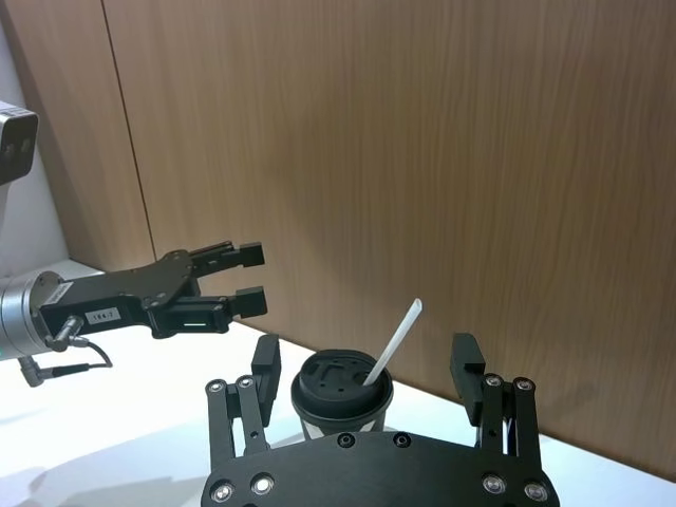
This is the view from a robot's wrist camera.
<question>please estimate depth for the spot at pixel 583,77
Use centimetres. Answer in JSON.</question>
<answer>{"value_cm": 31.0}</answer>
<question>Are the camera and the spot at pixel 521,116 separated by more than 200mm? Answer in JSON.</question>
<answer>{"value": true}</answer>
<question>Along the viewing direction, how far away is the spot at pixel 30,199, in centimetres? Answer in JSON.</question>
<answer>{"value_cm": 88.7}</answer>
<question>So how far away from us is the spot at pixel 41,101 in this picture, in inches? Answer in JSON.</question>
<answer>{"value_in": 31.6}</answer>
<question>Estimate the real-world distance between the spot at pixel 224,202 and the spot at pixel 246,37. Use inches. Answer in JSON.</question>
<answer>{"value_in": 8.7}</answer>
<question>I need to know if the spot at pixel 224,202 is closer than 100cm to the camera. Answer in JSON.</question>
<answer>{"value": true}</answer>
